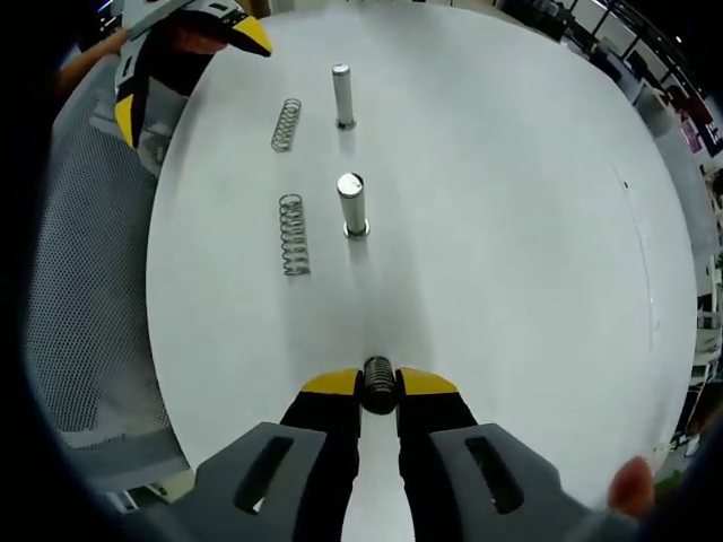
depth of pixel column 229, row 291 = 6 inches
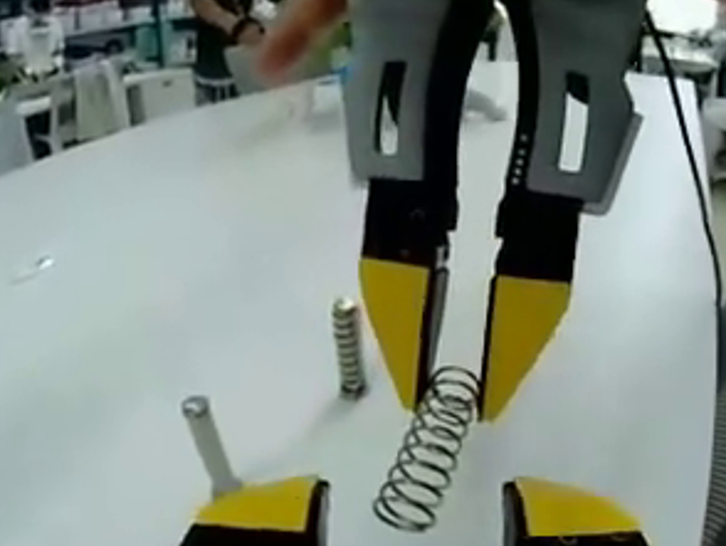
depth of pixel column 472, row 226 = 19 inches
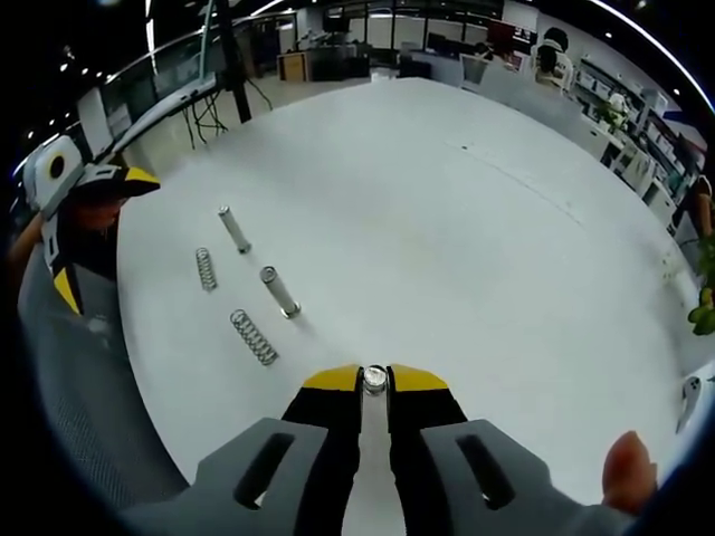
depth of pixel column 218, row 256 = 9 inches
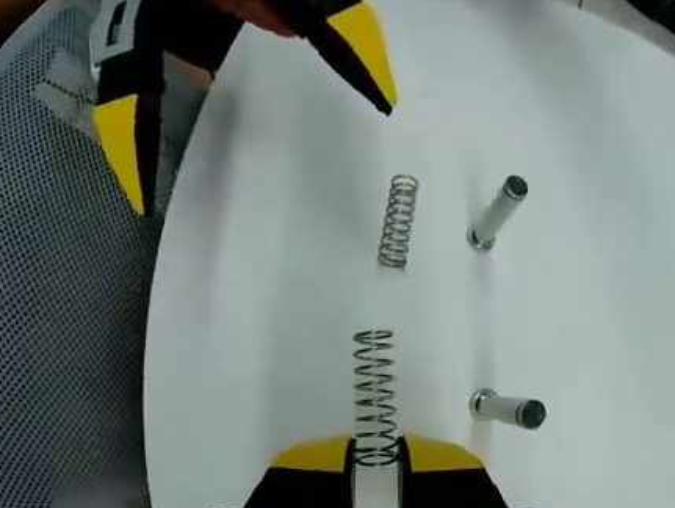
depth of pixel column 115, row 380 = 7 inches
